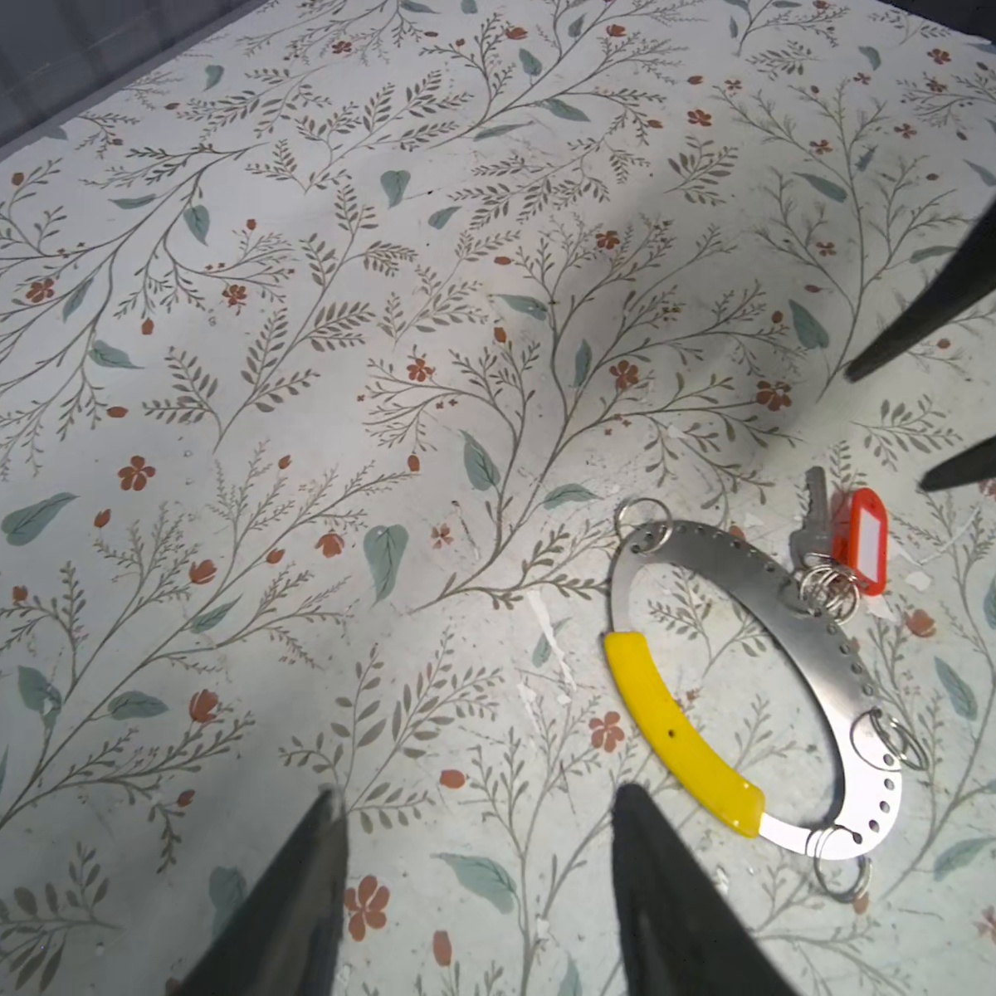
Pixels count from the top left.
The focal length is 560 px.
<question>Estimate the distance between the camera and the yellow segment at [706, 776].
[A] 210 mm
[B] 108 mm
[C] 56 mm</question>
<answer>[A]</answer>
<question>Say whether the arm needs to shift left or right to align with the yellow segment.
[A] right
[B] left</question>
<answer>[A]</answer>
